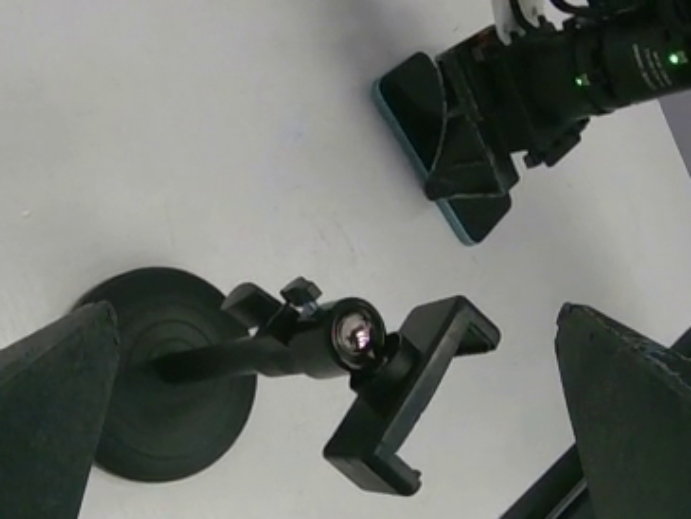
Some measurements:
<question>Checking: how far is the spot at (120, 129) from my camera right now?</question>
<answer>41.6 cm</answer>
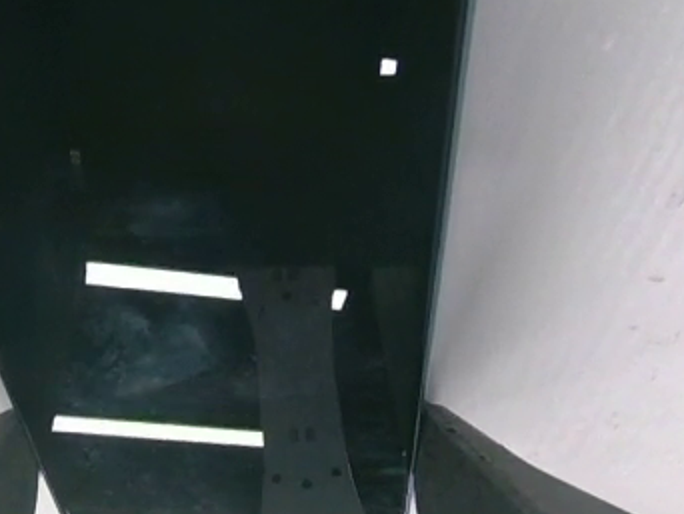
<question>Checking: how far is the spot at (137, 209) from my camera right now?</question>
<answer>10.2 cm</answer>
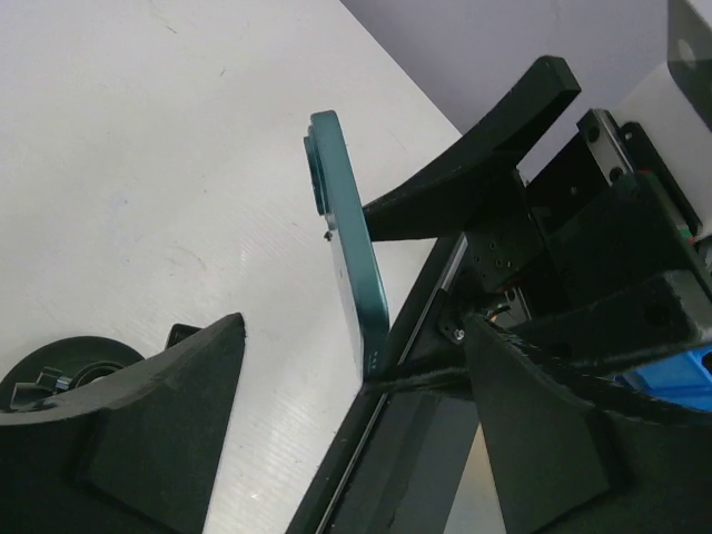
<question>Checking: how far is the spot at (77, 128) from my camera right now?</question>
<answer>39.4 cm</answer>
